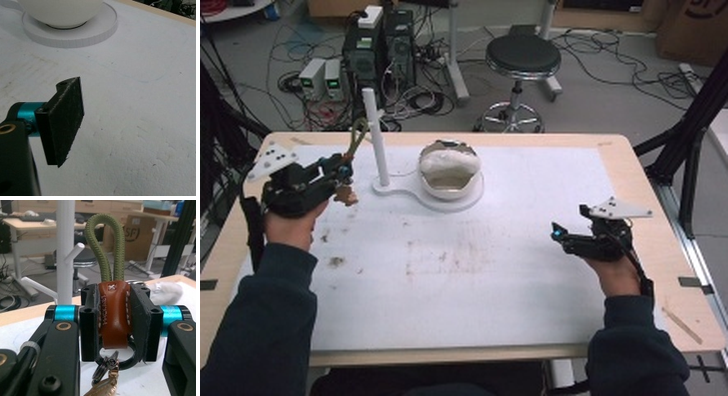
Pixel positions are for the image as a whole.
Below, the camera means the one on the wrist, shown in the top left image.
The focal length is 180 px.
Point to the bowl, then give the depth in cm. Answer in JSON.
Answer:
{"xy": [61, 10], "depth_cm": 25.8}

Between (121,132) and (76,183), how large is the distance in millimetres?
64

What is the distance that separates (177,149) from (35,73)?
0.203 metres

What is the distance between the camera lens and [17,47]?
0.297 metres

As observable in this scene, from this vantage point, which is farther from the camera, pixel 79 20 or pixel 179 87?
pixel 79 20

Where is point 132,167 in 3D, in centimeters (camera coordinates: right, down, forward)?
(3.3, 6.5, 16.3)

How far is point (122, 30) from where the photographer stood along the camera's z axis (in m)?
0.322

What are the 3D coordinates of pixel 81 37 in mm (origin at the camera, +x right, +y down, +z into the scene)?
(-25, -95, 286)

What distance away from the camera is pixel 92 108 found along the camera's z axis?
21.1 centimetres

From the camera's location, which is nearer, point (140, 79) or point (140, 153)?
point (140, 153)

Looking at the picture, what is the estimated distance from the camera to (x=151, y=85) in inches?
9.01

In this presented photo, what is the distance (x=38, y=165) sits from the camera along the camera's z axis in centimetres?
17.3

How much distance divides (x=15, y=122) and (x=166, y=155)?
14.1cm

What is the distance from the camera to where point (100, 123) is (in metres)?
0.197

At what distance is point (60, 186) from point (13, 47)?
8.91 inches

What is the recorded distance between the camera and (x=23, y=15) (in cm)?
33.4

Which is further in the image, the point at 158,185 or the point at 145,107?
the point at 145,107

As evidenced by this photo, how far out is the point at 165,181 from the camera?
15.2cm
